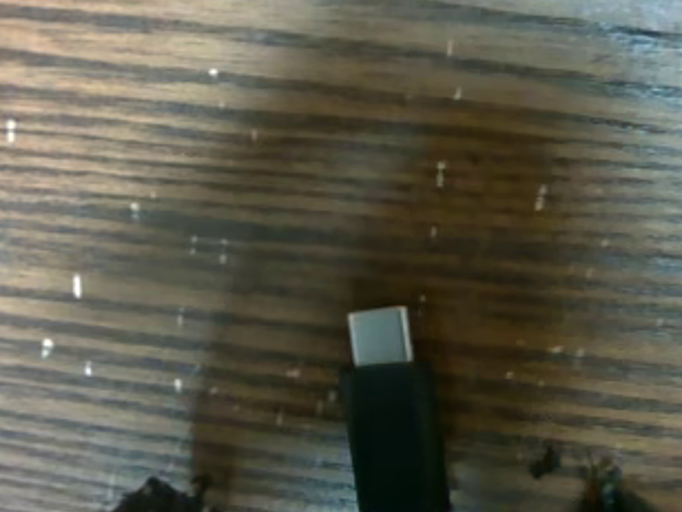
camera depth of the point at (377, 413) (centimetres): 9
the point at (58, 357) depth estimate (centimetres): 11
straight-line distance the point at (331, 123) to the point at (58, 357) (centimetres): 5
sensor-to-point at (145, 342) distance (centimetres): 10
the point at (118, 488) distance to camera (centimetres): 11
